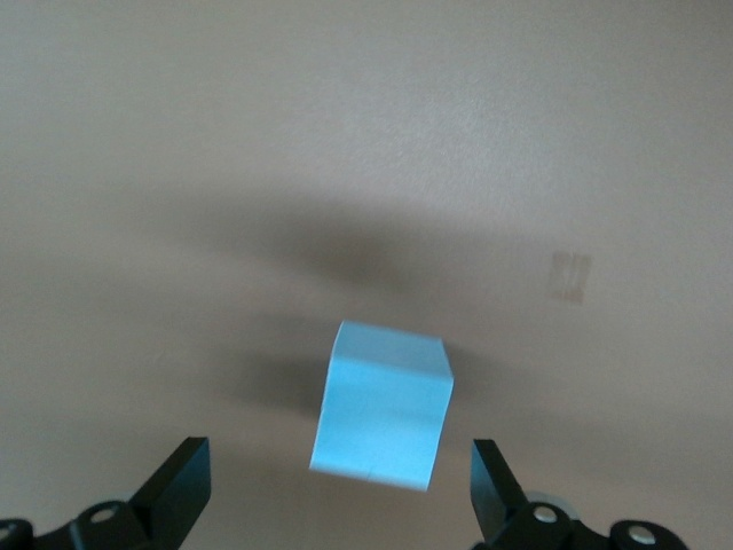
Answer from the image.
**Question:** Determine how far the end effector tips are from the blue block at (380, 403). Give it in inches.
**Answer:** 2.6

